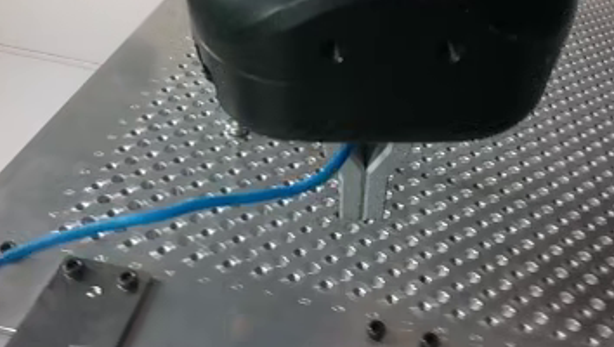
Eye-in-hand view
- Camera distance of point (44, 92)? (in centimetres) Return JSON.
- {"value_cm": 152}
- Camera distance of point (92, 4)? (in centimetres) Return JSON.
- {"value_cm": 147}
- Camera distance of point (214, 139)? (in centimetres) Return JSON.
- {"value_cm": 40}
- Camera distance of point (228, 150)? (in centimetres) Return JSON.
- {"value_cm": 40}
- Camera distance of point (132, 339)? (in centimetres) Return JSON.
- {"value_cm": 28}
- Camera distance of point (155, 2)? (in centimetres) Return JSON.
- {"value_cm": 142}
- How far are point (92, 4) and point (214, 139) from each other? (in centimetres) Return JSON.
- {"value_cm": 126}
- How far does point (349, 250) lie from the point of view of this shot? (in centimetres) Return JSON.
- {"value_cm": 34}
